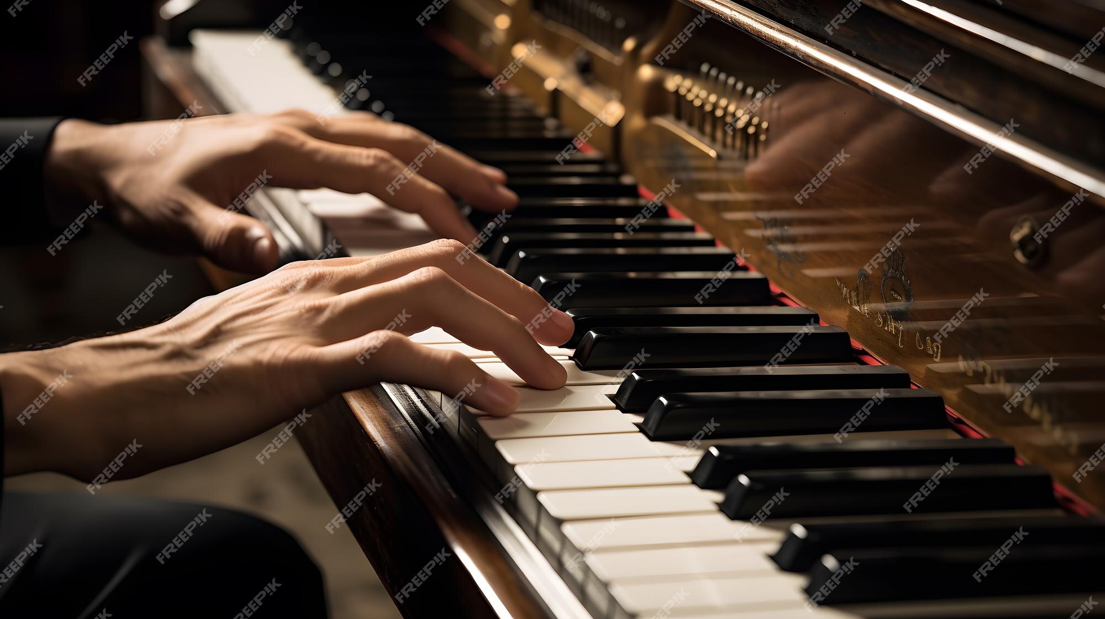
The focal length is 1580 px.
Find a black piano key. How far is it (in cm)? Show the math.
Position in the image: (886, 490)
Endpoints: (720, 503), (1048, 486)
Span in the image = sqrt((1048 - 720)**2 + (503 - 486)**2) = 328 px
True span ~ 8.1 cm
Distance = focal length * true span / span in the image = 1580 * 8.1 / 328 = 39.0 cm
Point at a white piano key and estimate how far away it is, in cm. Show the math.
Position in the image: (666, 530)
Endpoints: (562, 530), (783, 528)
Span in the image = sqrt((783 - 562)**2 + (530 - 528)**2) = 221 px
True span ~ 5.3 cm
Distance = focal length * true span / span in the image = 1580 * 5.3 / 221 = 37.9 cm
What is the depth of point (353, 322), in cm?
44.0
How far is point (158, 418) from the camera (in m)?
0.42
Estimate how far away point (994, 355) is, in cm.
42.1
